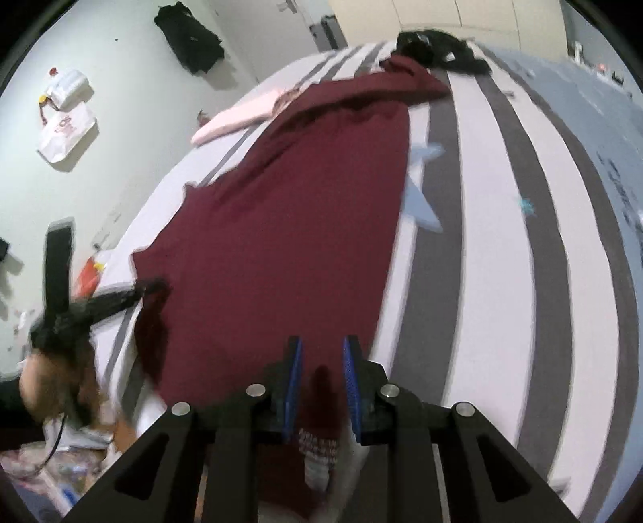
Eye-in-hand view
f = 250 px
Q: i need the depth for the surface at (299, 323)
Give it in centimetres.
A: About 18.1 cm.
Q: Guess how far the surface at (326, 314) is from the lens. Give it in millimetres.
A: About 179 mm.
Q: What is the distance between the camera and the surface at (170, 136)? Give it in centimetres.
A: About 153.9 cm.
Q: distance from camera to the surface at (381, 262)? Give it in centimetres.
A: About 19.2 cm.
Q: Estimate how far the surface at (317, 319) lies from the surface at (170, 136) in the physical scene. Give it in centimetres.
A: About 219.8 cm.
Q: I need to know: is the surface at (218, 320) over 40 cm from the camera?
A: No.
